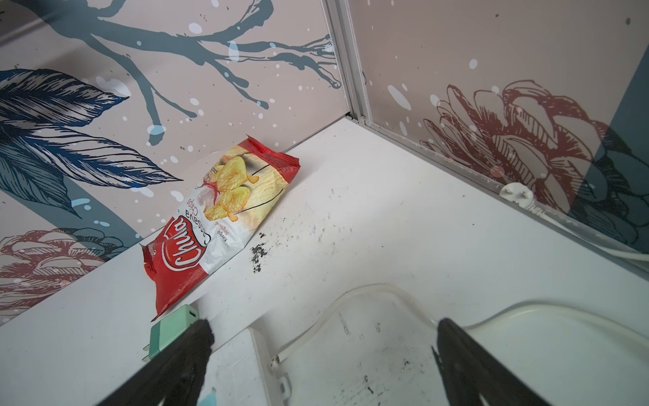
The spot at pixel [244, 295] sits 29 cm from the camera.
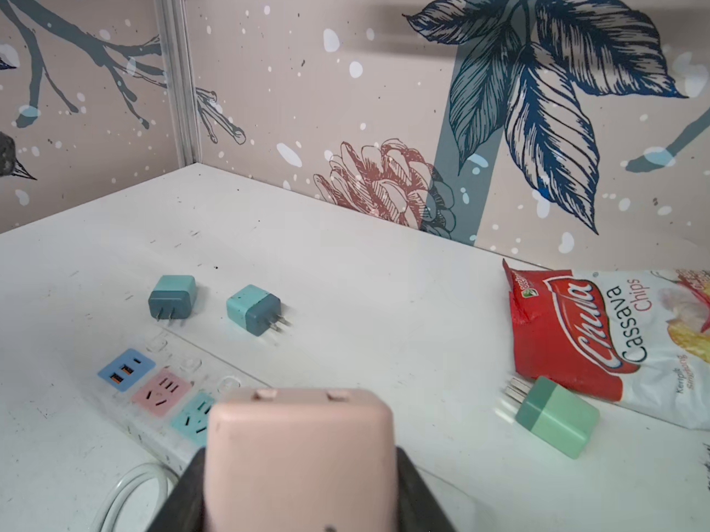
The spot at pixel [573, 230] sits 56 cm from the camera.
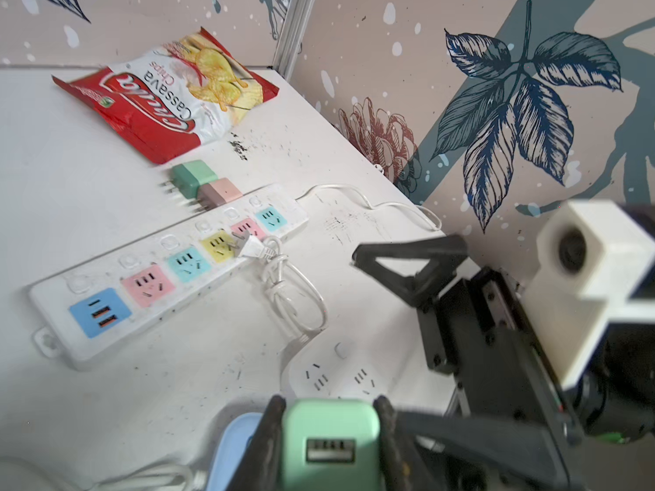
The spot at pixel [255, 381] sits 31 cm from the camera.
